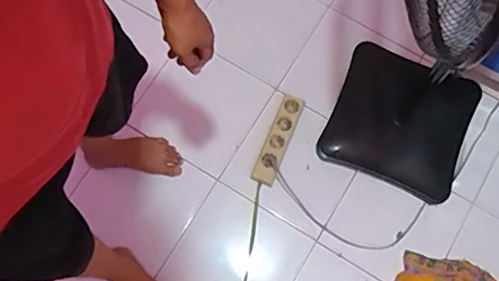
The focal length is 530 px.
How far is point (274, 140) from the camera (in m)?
1.33
